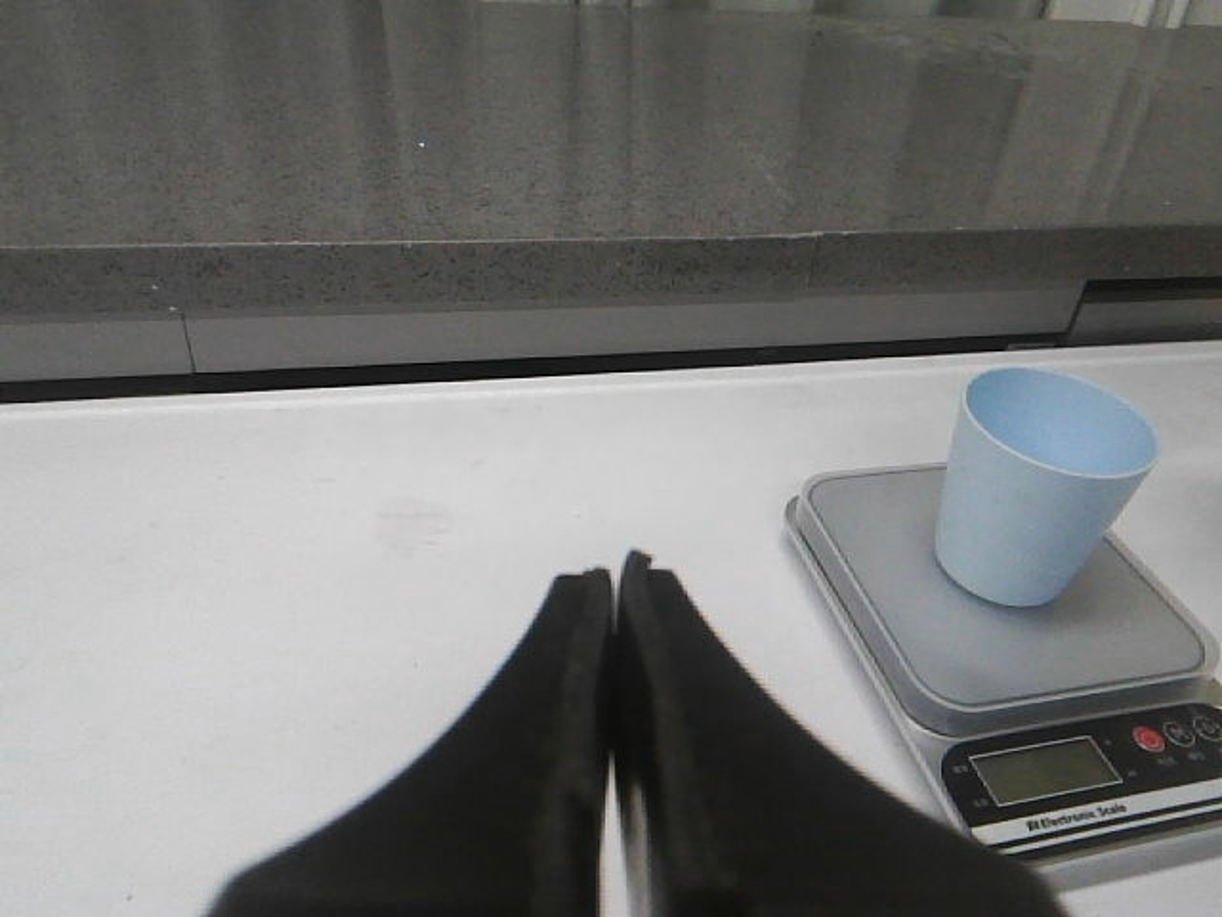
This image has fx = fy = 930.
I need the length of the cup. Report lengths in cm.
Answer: 10.1
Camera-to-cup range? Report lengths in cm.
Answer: 40.4
